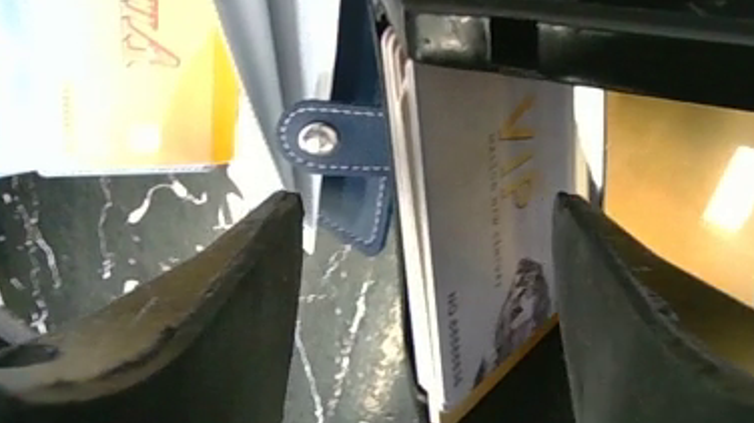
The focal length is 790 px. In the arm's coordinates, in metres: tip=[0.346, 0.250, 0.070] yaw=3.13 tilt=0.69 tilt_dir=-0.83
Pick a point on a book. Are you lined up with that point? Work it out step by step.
Book: at (482, 143)
Spot straight below the gripper: (436, 209)
Error right in the image ≈ 0.002 m
Error up in the image ≈ 0.009 m
Image right, in the arm's axes = (cos(yaw), sin(yaw)) = (cos(3.13), sin(3.13)) = (-1.000, 0.012)
Image up, in the arm's axes = (-sin(yaw), cos(yaw)) = (-0.012, -1.000)
Move = error right * image right + error up * image up = 0.002 * (-1.000, 0.012) + 0.009 * (-0.012, -1.000) = (-0.002, -0.009) m
New position = tip + move = (0.346, 0.250) + (-0.002, -0.009) = (0.344, 0.241) m
Distance to move = sqrt((-0.002)^2 + (-0.009)^2) = 0.009 m
Lined up (within 0.02 m)? 0.009 < 0.02, so yes
